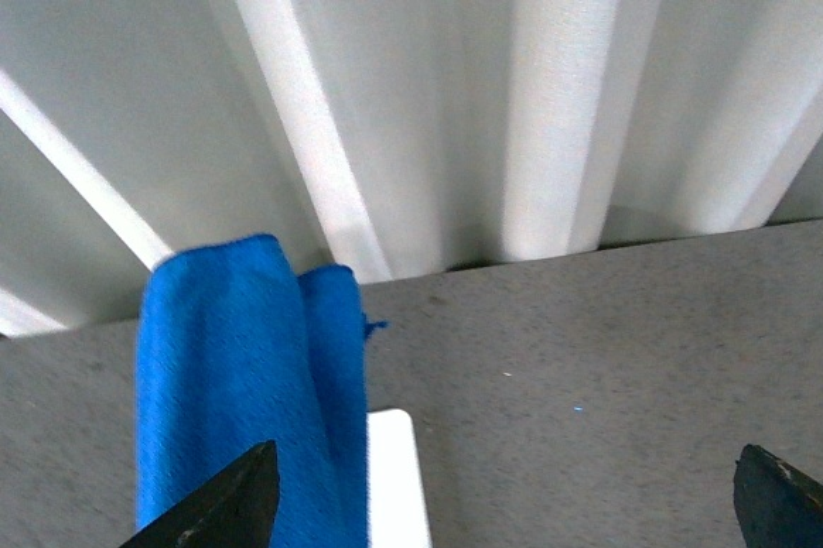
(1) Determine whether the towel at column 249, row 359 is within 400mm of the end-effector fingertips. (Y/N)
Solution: Y.
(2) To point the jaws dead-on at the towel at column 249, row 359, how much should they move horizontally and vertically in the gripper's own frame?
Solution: Left by 102mm, down by 66mm.
